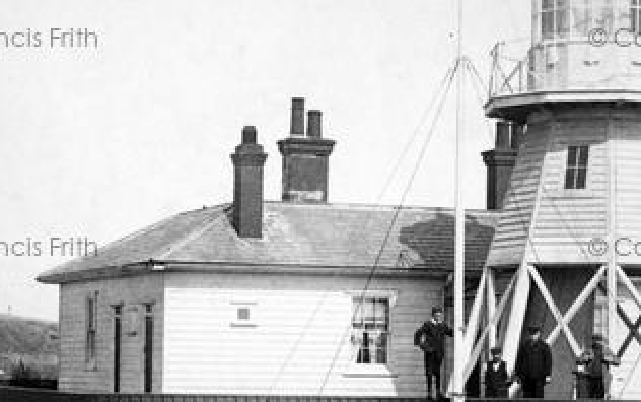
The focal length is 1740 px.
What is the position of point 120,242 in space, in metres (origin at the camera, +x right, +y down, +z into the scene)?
(-4.29, 0.89, 37.43)

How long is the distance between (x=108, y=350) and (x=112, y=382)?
2.53 feet

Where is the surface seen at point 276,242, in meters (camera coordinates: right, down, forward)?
(-0.83, 0.79, 33.13)

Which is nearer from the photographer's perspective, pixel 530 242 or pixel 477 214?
pixel 530 242

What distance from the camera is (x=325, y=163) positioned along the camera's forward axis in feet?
119

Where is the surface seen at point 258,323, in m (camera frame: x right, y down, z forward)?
(-1.15, 2.28, 32.28)

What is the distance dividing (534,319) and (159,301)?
6.90 meters

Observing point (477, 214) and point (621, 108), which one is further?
point (477, 214)

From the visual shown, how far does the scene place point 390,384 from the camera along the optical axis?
1304 inches

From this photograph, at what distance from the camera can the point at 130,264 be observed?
3250 cm

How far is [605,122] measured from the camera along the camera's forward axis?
2920cm

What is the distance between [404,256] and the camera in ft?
110

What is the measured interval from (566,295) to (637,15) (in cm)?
496

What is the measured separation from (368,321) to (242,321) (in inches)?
102

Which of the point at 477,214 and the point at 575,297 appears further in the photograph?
the point at 477,214

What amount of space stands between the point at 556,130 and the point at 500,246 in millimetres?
2337

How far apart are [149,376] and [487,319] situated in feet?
21.4

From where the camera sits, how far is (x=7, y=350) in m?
79.1

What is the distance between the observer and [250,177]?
109 feet

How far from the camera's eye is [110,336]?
115ft

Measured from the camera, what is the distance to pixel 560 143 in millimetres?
29590
